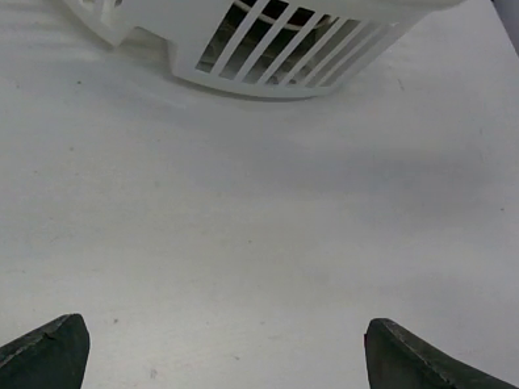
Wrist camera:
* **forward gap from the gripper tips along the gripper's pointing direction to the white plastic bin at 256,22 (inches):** 12
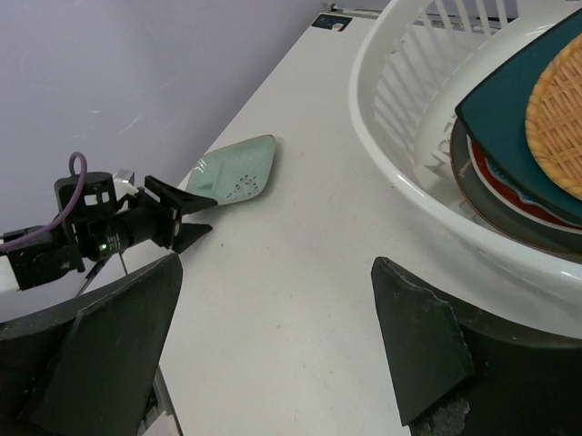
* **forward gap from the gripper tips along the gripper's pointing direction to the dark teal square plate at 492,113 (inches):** 8
